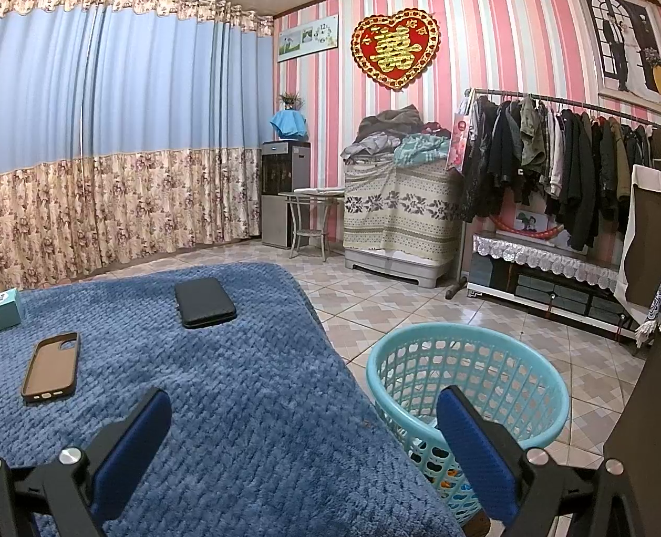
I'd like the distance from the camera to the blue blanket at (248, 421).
~0.259 metres
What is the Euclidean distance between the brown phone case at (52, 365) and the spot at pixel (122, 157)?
~2.461 metres
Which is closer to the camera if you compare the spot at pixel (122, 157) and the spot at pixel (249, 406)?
The spot at pixel (249, 406)
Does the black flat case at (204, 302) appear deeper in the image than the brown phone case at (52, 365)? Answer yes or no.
Yes
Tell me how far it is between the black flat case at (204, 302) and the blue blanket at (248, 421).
~0.254 metres
